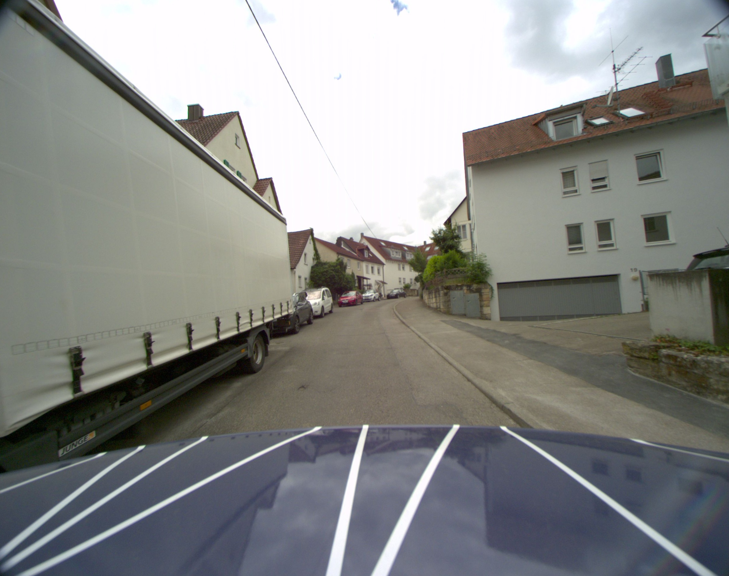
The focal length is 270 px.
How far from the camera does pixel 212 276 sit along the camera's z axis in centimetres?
365

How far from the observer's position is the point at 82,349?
1.93 metres

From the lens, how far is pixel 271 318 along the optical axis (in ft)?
18.8

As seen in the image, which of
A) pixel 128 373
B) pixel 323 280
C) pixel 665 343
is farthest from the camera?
pixel 323 280

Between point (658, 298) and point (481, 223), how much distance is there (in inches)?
434

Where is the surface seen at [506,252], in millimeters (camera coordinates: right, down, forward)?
(7142, -1757, 13495)

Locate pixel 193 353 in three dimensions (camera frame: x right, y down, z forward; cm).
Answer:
(-200, 76, 313)

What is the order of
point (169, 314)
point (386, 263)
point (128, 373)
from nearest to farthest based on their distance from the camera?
point (128, 373) < point (169, 314) < point (386, 263)

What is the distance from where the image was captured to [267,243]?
5.95 meters

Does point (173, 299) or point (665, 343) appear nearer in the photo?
point (173, 299)

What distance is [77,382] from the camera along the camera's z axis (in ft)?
6.18

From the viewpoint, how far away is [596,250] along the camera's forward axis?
12.2m

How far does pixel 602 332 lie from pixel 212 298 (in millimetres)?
8622

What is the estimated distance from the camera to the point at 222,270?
3962mm

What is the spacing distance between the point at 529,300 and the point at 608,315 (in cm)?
317

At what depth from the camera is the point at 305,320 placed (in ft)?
37.0

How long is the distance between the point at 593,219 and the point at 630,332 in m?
8.52

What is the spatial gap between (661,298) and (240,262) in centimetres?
632

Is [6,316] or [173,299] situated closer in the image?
[6,316]

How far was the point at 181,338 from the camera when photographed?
2944mm

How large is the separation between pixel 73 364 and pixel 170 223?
5.49 feet

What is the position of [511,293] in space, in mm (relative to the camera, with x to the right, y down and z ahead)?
(7416, 286, 13545)

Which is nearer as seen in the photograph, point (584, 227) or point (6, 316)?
point (6, 316)
